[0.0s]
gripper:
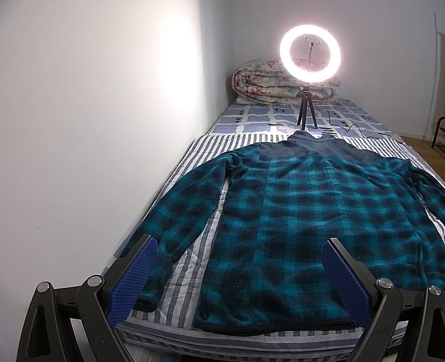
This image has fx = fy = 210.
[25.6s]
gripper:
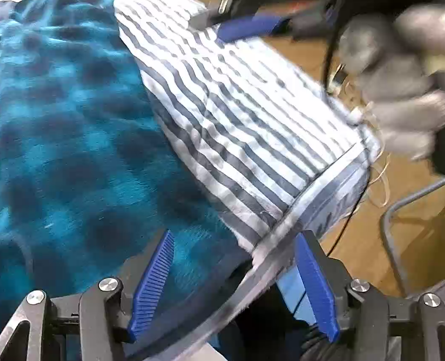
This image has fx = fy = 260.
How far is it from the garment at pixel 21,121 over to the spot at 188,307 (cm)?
Around 21.6 cm

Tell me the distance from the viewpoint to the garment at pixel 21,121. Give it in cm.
Around 18.5 cm

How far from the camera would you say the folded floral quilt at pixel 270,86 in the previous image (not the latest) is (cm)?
Around 127.9 cm

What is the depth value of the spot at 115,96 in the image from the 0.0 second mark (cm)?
Around 37.7 cm

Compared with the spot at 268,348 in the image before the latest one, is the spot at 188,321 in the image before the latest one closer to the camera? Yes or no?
No

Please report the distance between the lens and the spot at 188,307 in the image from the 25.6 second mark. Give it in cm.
Around 14.4 cm

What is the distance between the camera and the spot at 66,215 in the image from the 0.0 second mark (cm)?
Around 27.5 cm

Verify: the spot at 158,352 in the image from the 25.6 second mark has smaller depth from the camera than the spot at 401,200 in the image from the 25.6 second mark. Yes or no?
Yes

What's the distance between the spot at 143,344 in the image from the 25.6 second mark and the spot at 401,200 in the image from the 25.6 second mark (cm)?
Around 94.6 cm

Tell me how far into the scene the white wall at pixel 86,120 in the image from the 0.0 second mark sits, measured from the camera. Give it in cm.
Around 30.8 cm

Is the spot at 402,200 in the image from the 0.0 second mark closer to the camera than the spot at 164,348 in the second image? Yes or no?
No

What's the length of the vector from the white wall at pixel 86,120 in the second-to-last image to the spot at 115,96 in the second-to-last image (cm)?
Around 9.9 cm

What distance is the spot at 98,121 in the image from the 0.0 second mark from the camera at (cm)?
Around 34.1 cm

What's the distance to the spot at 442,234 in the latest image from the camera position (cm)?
Around 80.9 cm

